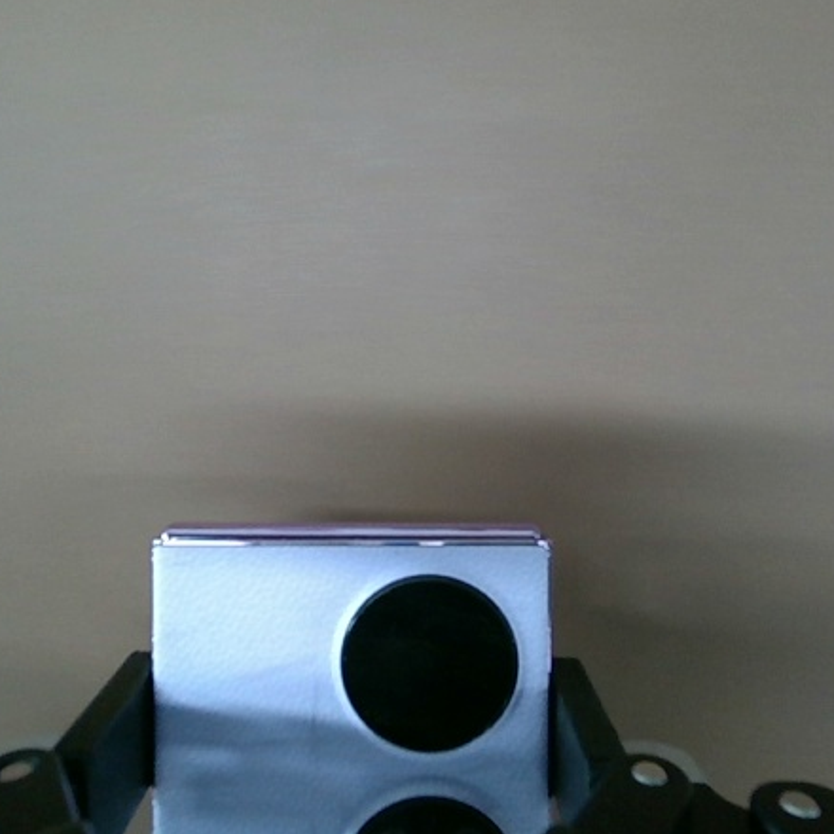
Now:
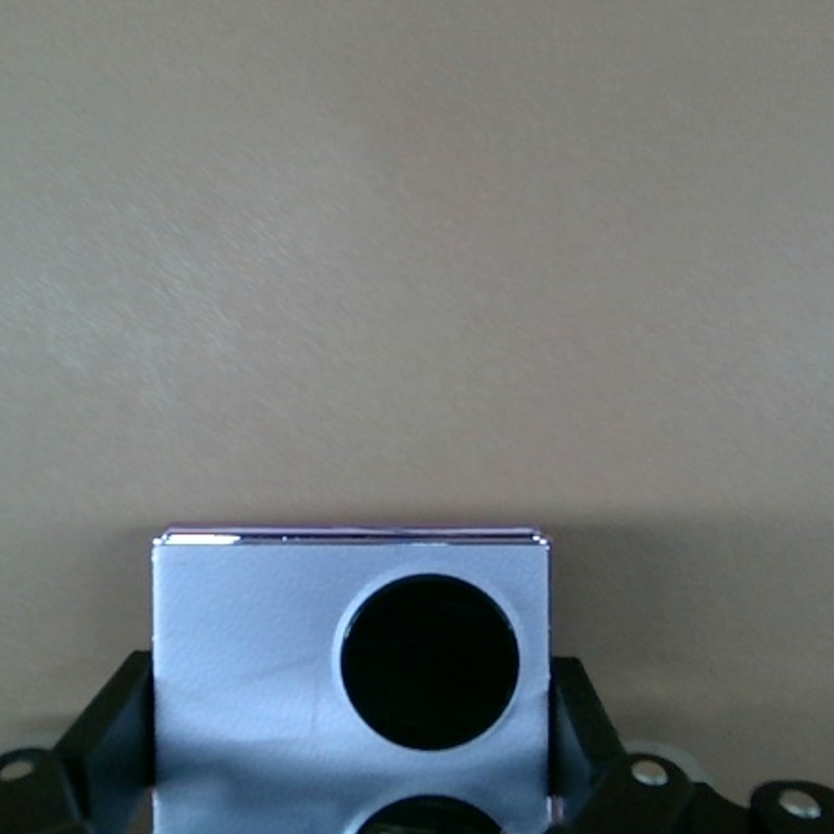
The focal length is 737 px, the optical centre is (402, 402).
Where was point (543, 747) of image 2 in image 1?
moved
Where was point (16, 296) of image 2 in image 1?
[651, 338]
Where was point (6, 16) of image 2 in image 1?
[672, 105]
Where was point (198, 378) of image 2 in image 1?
[783, 417]
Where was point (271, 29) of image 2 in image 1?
out of view
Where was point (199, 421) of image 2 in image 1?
[779, 450]
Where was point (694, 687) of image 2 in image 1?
out of view
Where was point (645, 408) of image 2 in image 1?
out of view
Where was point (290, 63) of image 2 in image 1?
out of view
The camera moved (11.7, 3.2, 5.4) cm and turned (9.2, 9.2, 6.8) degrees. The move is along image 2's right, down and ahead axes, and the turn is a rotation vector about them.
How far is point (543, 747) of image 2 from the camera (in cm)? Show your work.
In image 1: it moved, so can't triangulate
Estimated depth: about 13.1 cm
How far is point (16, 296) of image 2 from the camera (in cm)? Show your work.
In image 1: (651, 338)
Lens distortion: small
With the camera's turn undone = (651, 338) rotated by (-9.2, -9.2, -6.8) degrees = (522, 436)
Disparity in x = 522 - 16 = 506 px
Pixels from centre = 522 - 402 = 120 px
Depth = (focal length * move right - pixels from centre * move ahead) / disparity = (737 * 11.7 - 120 * 5.4) / 506 = (8622.9 - 648) / 506 = 7974.9 / 506 = 15.8 cm
